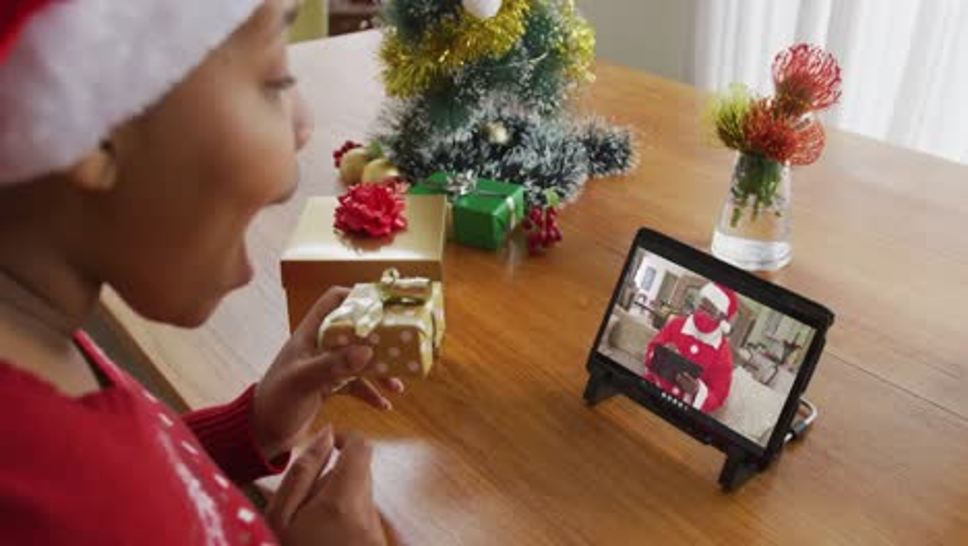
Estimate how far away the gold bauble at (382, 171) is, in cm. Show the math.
Edge pixels: (360, 176), (398, 171)
Physical size ≈ 4.6 cm
Size in the image = √((398 − 360)² + (176 − 171)²) = 38 px
Focal length ≈ 930 px
Distance from the camera = focal length × physical size / size in the image = 930 × 4.6 / 38 = 112.6 cm
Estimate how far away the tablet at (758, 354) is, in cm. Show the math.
Edge pixels: (608, 301), (805, 390)
Physical size ≈ 16.9 cm
Size in the image = √((805 − 608)² + (390 − 301)²) = 216 px
Distance from the camera = focal length × physical size / size in the image = 930 × 16.9 / 216 = 72.8 cm
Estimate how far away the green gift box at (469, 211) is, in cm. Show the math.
Edge pixels: (409, 191), (525, 211)
Physical size ≈ 13.0 cm
Size in the image = √((525 − 409)² + (211 − 191)²) = 118 px
Distance from the camera = focal length × physical size / size in the image = 930 × 13.0 / 118 = 102.5 cm
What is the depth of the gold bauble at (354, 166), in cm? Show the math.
Edge pixels: (362, 146), (343, 185)
Physical size ≈ 5.4 cm
Size in the image = √((362 − 343)² + (185 − 146)²) = 43 px
Distance from the camera = focal length × physical size / size in the image = 930 × 5.4 / 43 = 116.8 cm
